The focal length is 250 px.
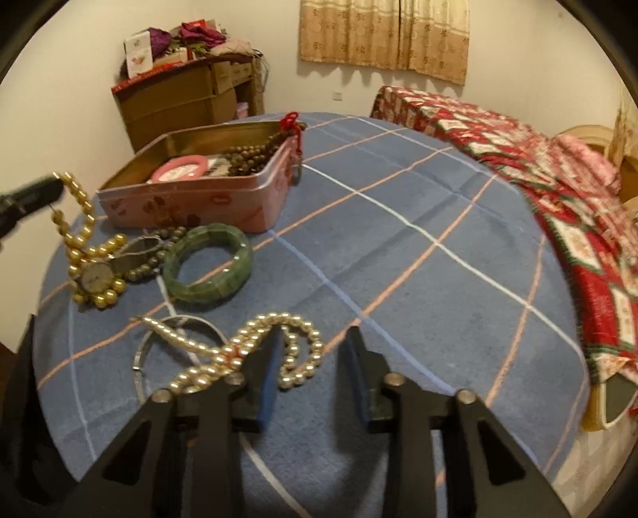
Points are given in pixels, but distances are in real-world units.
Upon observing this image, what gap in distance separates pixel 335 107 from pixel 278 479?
97.29 inches

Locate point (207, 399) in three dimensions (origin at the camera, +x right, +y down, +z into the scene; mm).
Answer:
(-32, 39, 63)

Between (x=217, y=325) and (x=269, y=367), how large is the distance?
6.5 cm

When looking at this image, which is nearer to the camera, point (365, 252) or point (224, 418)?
point (224, 418)

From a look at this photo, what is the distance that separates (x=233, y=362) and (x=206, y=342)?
29 millimetres

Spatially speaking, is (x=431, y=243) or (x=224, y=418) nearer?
(x=224, y=418)

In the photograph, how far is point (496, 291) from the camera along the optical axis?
0.14m

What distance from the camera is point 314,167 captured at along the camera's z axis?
0.26 m

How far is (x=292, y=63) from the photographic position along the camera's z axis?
61.21 inches

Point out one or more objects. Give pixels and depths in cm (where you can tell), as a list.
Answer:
- pearl necklace [250, 336]
- thin silver ring [146, 351]
- desk [399, 247]: 17.4 cm
- green bangle [209, 267]
- watch [96, 275]

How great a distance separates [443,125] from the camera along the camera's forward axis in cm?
51.4

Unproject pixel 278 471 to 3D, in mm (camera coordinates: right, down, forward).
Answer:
(-15, 88, 80)

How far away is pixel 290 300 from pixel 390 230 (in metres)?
0.10

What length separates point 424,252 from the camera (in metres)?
0.17

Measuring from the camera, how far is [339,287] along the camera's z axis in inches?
5.97

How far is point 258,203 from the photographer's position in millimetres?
168

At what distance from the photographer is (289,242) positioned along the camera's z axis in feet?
0.59

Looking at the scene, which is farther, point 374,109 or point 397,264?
point 374,109
